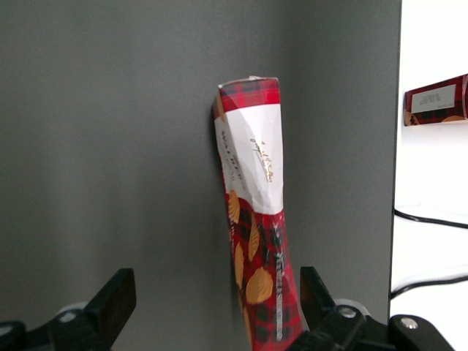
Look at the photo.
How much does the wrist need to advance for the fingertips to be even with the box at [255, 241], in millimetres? Still 61 millimetres.
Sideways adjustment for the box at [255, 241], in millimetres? Best guess: 28 millimetres right.
